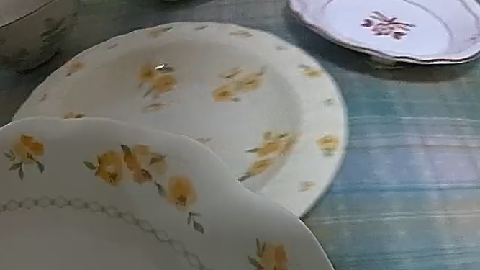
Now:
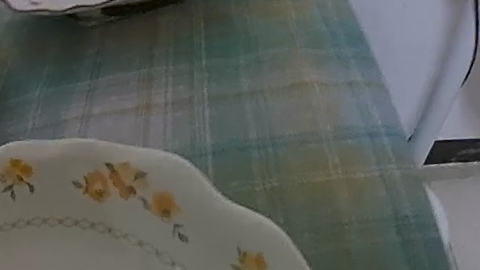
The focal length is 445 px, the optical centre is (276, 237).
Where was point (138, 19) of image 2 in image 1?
[418, 72]
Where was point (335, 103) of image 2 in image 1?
out of view
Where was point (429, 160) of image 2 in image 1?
out of view
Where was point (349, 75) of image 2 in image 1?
out of view
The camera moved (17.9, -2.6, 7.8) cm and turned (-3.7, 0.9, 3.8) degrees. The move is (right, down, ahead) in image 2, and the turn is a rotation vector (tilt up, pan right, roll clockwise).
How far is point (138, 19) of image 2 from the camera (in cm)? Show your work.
Match in image 1: (418, 72)
Lens distortion: too large to triangulate
Estimated depth ~ 23.3 cm
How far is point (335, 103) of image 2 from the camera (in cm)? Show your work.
Match in image 1: out of view, so can't triangulate
Estimated depth ~ 19.5 cm
